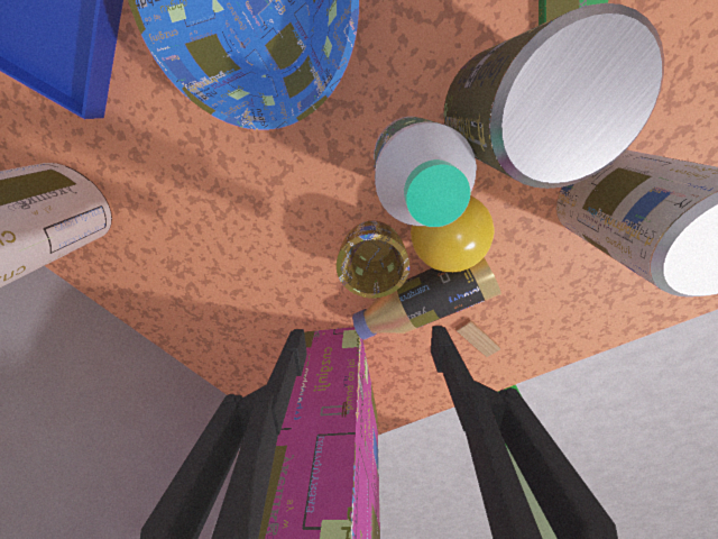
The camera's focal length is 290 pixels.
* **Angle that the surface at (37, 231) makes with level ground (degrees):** 90 degrees
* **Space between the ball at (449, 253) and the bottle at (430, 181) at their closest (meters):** 0.005 m
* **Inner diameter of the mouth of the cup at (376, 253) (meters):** 0.053 m
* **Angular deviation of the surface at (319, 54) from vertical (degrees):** 36 degrees
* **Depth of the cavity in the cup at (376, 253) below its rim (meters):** 0.048 m
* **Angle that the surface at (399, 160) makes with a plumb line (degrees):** 33 degrees
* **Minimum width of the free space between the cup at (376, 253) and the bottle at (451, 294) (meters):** 0.016 m
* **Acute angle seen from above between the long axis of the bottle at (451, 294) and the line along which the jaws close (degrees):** 29 degrees
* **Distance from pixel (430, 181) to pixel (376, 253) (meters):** 0.158 m
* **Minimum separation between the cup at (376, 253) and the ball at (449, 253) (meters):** 0.007 m
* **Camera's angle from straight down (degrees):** 30 degrees
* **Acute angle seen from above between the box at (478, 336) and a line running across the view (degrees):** 43 degrees
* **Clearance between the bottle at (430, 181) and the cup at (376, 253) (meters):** 0.026 m
